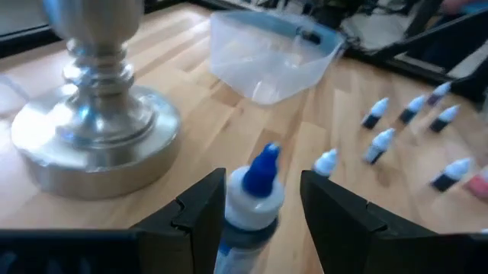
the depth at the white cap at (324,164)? Looks like 23.5cm.
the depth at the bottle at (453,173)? Looks like 28.2cm.
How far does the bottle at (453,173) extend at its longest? Approximately 4.8cm.
